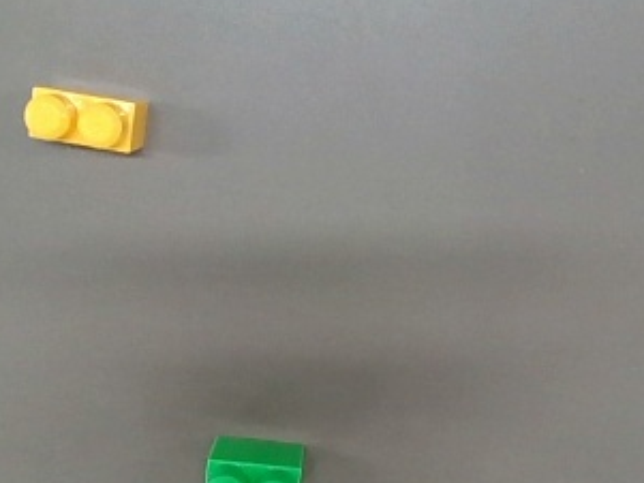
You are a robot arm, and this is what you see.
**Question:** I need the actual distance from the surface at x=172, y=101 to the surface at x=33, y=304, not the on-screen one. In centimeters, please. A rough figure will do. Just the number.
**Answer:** 17

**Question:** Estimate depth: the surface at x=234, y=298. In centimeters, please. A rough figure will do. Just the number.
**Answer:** 57

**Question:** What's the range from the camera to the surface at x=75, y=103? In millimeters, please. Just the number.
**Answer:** 506

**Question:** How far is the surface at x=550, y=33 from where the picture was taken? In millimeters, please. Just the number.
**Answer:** 524

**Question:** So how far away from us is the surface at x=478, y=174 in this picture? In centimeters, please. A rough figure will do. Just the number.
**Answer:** 55

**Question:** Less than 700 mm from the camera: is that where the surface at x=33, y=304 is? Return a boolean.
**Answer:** True

